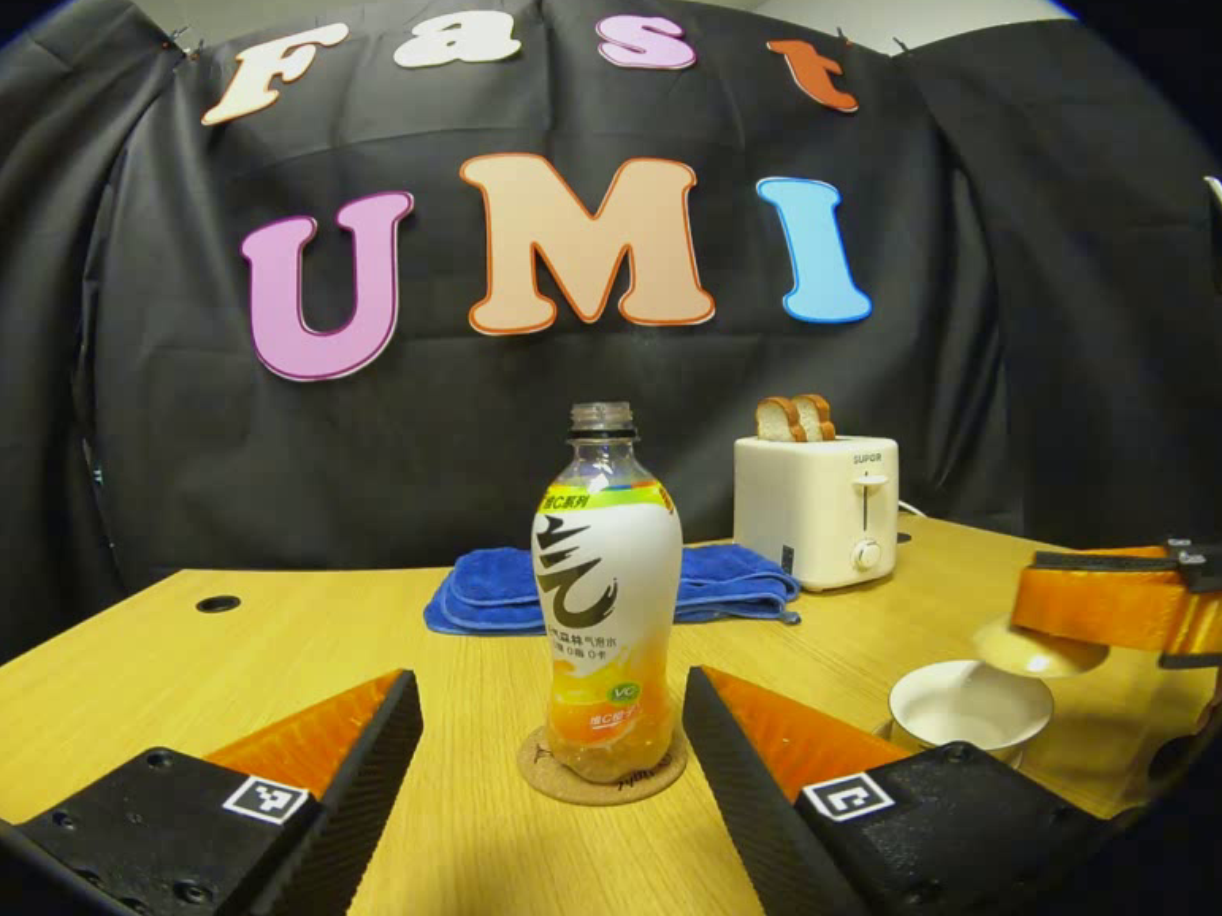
Q1. Which direction, right or left, gets the white toaster over to the coaster near (550, 777)?
A1. Left.

Q2. In camera terms, the target is the white toaster near (812, 488): what left/right, up/down and forward/back move should the blue cloth near (734, 583) make to get there?
A2. Right: 74 millimeters, then up: 94 millimeters, then forward: 2 millimeters.

Q3. Looking at this image, is the white toaster placed to the right or the left of the bottle?
A3. Right.

Q4. Considering only the vertical axis of the image, is the white toaster down or up from the coaster near (550, 777)?
A4. Up.

Q5. Do you think the bottle is narrow enough for the gripper fingers if they open to 80 millimeters?
A5. Yes.

Q6. To reach the bottle in this image, which way should the coaster near (550, 777) go vertically?
A6. Up.

Q7. Relative to where the bottle is, is the white toaster closer to the lens or farther from it?
A7. Farther.

